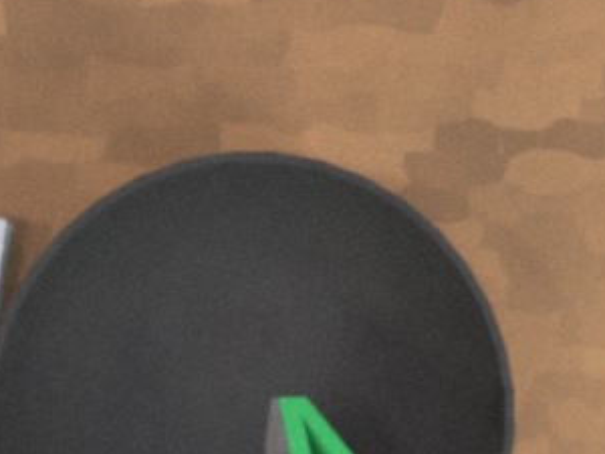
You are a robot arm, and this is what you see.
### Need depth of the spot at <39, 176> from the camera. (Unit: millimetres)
238

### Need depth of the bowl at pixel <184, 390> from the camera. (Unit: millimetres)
242

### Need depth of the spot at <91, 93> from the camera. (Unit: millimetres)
246

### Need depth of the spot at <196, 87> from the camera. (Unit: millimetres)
257

